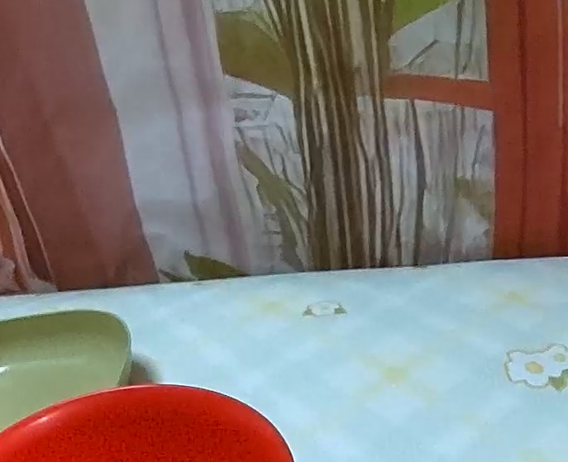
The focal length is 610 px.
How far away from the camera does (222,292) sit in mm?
425

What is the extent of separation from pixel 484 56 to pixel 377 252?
0.178m

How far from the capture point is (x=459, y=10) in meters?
0.395

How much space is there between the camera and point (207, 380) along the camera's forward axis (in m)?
0.334

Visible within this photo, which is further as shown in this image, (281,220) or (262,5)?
(281,220)

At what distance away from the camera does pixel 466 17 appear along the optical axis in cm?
39.6

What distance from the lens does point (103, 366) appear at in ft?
1.113

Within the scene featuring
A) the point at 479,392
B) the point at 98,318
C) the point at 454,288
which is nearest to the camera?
the point at 479,392

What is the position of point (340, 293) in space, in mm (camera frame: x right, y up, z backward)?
(36, -40, -401)

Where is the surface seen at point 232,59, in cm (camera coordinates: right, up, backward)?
(-3.6, 12.8, -44.2)

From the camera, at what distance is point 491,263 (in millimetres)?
423

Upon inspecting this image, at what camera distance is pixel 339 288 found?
0.408 meters

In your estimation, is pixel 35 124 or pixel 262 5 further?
pixel 35 124

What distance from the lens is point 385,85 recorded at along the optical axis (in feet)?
1.405

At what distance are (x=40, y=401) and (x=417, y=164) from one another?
0.302 meters

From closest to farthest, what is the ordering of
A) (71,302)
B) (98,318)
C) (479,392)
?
(479,392), (98,318), (71,302)

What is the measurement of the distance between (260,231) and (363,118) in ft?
0.417

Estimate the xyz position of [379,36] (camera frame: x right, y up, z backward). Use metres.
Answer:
(0.066, 0.137, -0.413)

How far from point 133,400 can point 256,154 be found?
12.13 inches

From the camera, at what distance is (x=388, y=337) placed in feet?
1.148

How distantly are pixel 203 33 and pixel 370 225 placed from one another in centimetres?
19.3

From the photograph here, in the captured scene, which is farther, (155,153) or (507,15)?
(155,153)

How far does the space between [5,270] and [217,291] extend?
0.263 meters
